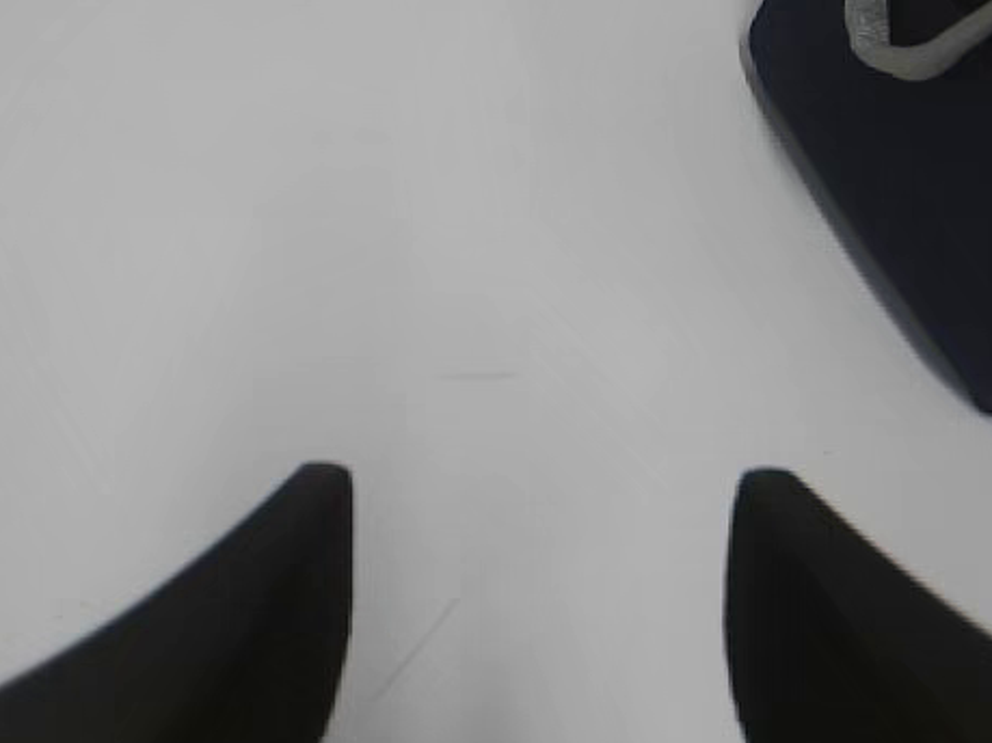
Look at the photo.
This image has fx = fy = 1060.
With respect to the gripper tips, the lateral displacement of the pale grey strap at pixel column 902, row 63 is 5.4 inches to the right.
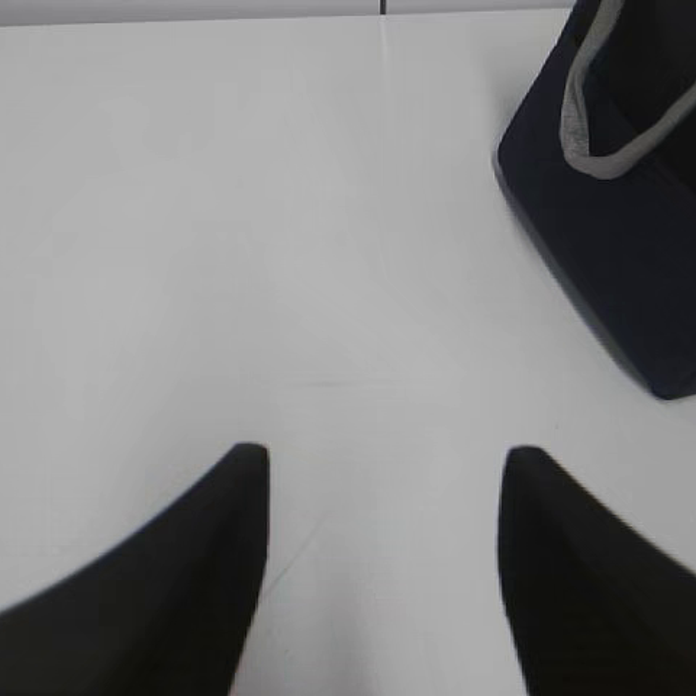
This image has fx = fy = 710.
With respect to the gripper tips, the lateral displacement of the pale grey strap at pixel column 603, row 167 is 4.9 inches to the right.
